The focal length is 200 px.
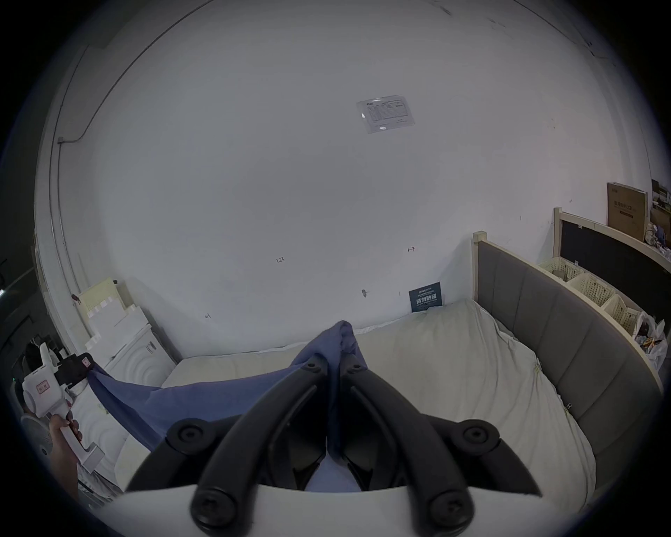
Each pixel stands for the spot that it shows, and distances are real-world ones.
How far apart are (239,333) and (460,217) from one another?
1.389 meters

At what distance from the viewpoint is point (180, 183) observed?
790 mm

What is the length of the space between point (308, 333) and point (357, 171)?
0.864 metres

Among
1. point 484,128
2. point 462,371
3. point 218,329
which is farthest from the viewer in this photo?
point 218,329

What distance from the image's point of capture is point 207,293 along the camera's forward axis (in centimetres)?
101.6

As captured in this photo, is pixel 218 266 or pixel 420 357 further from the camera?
pixel 218 266

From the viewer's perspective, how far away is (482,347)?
574mm

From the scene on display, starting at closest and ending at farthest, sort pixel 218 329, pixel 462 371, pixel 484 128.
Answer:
1. pixel 462 371
2. pixel 484 128
3. pixel 218 329

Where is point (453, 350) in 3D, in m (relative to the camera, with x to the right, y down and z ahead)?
(0.456, 0.314, 0.639)

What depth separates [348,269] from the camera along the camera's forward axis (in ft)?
3.059

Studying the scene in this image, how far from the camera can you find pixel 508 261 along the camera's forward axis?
55.7 cm

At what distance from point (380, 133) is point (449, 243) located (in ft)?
1.974

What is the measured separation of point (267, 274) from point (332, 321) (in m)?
0.420

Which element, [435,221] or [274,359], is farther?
[274,359]

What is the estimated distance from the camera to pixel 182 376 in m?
0.898

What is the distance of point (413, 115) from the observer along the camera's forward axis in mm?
665

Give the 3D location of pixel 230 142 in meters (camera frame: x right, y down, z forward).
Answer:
(-0.494, -0.595, 0.728)

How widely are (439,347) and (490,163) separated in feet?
3.025

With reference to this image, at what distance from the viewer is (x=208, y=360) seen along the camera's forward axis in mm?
1033

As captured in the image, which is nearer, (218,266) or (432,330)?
(432,330)

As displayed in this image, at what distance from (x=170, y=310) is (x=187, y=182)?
35.93 inches

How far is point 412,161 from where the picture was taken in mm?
745

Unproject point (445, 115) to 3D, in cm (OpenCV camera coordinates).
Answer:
(51.1, -71.3, 64.5)
